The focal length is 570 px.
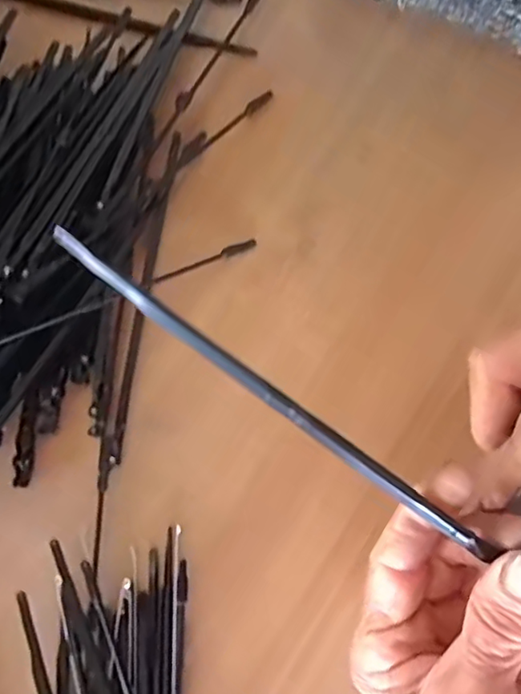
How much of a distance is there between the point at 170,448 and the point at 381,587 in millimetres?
131

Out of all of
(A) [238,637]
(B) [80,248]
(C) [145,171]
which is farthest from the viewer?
(C) [145,171]

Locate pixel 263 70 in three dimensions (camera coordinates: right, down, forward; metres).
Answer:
(0.003, -0.153, 0.335)

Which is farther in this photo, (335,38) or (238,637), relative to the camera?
(335,38)

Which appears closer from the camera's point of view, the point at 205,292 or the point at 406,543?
the point at 406,543

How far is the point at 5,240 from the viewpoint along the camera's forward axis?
0.919 ft

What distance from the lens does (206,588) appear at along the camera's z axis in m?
0.27

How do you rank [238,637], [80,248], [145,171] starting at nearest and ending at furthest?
[80,248]
[238,637]
[145,171]

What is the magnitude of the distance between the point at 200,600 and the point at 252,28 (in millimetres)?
313

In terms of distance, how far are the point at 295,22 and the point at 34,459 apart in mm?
280

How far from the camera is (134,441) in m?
0.29

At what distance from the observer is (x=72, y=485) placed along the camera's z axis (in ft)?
0.94

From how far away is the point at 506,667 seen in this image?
6.54 inches

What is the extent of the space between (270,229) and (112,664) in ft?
0.74

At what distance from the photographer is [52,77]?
0.32 metres

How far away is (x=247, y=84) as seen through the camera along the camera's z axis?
332 millimetres

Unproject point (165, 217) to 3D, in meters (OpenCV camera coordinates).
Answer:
(-0.050, -0.067, 0.319)

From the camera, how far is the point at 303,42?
33.7 centimetres

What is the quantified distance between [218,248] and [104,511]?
147 mm

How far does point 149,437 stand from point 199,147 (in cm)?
16.1

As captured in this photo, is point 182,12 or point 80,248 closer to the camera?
point 80,248

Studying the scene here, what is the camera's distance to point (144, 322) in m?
0.30

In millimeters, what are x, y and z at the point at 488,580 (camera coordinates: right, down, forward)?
(76, 79, 178)
